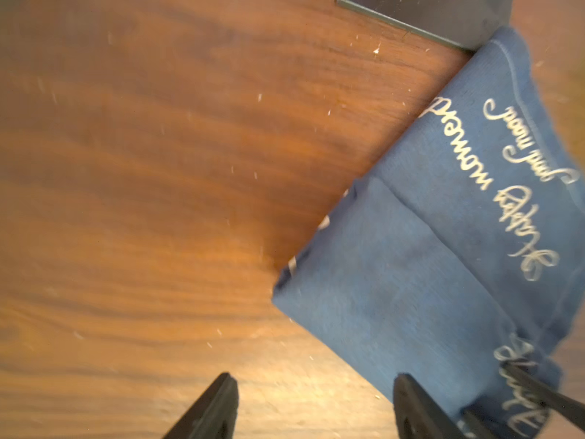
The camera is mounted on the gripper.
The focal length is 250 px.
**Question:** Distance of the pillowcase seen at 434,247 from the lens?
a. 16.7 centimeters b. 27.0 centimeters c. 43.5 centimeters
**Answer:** a

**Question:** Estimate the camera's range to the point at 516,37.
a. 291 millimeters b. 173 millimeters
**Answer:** b

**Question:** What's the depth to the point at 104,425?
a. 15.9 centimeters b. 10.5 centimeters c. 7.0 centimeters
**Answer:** a

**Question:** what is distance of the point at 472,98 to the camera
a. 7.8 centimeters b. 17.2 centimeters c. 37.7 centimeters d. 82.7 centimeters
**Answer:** b

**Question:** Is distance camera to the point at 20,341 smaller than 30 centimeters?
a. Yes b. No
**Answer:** a

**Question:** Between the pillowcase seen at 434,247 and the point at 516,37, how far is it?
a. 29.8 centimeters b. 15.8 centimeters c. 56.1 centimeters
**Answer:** b

